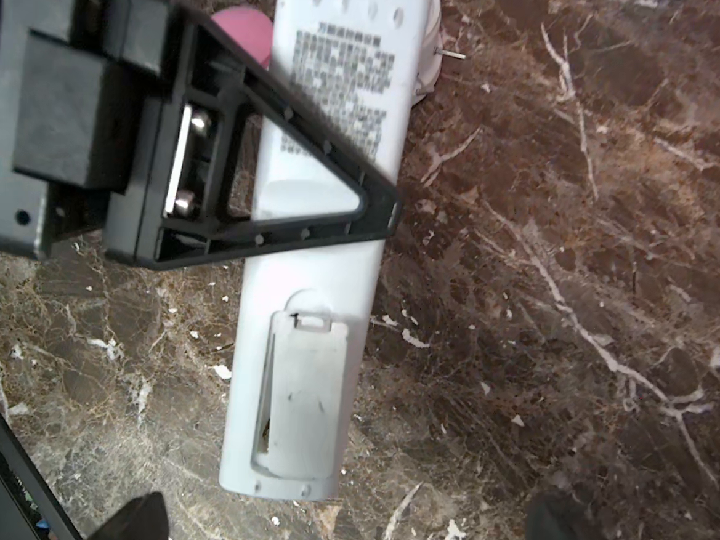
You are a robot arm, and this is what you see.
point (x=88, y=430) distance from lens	28.6 centimeters
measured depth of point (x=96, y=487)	27.4 centimeters
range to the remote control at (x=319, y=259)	14.5 centimeters
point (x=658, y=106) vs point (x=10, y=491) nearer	Point (x=10, y=491)
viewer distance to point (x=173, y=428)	28.6 centimeters
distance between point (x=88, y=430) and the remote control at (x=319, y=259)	25.6 centimeters
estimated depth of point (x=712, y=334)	30.1 centimeters
